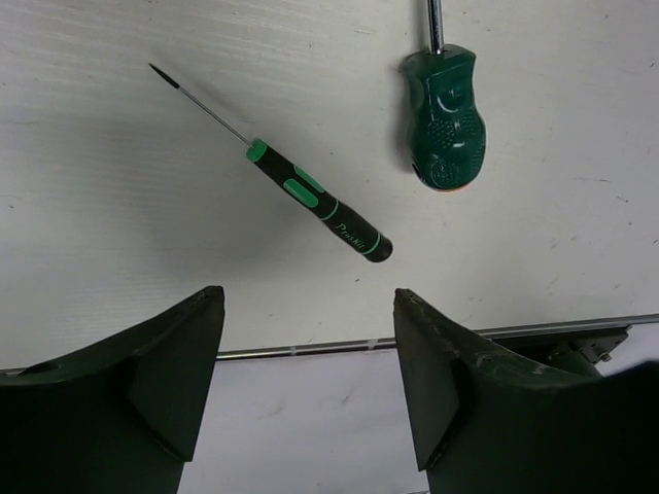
Of two statements, 'the stubby green-handled screwdriver at pixel x=445, y=117 is left of the centre' and 'the stubby green-handled screwdriver at pixel x=445, y=117 is right of the centre', which is false, the second or the first? -> the first
If the thin black-and-green screwdriver at pixel x=310, y=197 shifted slightly right in the frame, would the horizontal distance between the thin black-and-green screwdriver at pixel x=310, y=197 and the stubby green-handled screwdriver at pixel x=445, y=117 shrink? -> yes
If a horizontal line sweeps down the photo from its top edge, which would it touch first, the thin black-and-green screwdriver at pixel x=310, y=197 or the stubby green-handled screwdriver at pixel x=445, y=117? -> the stubby green-handled screwdriver
In a coordinate system for this image where y increases upward, would the stubby green-handled screwdriver at pixel x=445, y=117 get a higher y value than the thin black-and-green screwdriver at pixel x=310, y=197? -> yes
